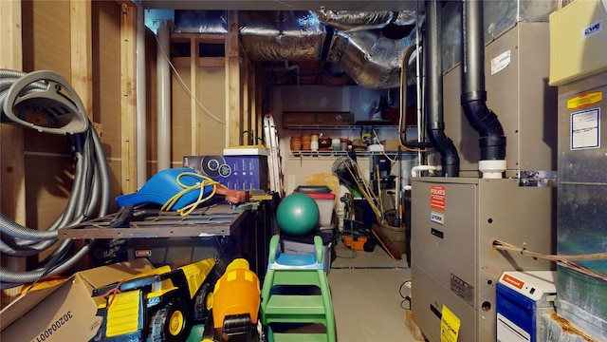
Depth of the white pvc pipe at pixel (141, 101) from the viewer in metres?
1.7 meters
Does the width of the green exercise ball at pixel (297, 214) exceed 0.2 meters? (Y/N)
Y
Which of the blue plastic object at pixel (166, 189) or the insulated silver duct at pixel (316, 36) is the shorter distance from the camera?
the blue plastic object
